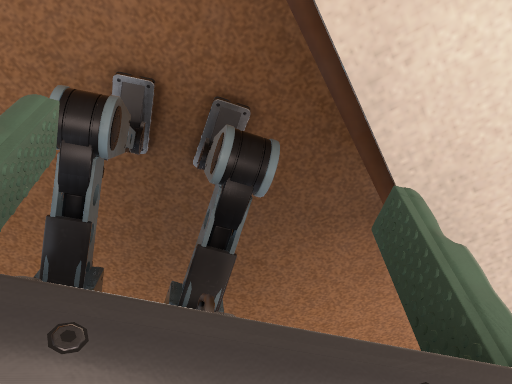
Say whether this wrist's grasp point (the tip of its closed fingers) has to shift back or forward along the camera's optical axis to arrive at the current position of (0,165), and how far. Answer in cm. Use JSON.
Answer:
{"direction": "back", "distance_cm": 4.9}

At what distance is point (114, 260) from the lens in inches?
54.00

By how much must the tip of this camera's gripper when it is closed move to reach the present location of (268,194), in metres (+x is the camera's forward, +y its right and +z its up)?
(1.088, 0.043, -0.014)

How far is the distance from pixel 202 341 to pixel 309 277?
4.587ft

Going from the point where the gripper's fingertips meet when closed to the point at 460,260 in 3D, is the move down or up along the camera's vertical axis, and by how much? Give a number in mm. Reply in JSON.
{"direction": "down", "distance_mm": 26}

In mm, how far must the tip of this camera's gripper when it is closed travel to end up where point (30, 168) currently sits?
60

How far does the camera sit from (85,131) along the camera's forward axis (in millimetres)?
629

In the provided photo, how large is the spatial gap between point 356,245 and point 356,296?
0.733ft

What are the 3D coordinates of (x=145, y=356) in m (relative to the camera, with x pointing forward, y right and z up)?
(0.057, -0.014, -0.021)

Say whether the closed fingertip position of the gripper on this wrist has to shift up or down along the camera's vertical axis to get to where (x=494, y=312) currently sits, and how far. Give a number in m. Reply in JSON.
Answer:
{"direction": "down", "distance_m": 0.036}

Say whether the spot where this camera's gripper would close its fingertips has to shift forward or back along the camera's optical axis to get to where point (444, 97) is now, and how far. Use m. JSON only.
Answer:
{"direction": "forward", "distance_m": 0.115}

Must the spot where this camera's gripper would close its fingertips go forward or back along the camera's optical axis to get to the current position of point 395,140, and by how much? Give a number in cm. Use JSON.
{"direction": "forward", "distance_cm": 13.1}

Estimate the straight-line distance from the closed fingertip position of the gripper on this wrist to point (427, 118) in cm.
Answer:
17.1

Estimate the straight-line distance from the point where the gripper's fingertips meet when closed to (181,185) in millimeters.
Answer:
1083

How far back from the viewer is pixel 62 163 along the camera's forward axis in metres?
0.649

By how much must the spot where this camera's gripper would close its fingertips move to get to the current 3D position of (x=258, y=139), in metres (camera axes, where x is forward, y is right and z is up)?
(0.535, 0.012, 0.072)

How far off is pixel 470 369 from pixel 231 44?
1001mm

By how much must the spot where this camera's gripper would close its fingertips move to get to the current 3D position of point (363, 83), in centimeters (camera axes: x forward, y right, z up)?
(11.0, 7.0, 5.5)

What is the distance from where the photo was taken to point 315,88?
1.066m

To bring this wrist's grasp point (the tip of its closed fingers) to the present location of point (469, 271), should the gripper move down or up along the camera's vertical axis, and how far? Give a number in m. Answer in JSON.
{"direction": "down", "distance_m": 0.028}
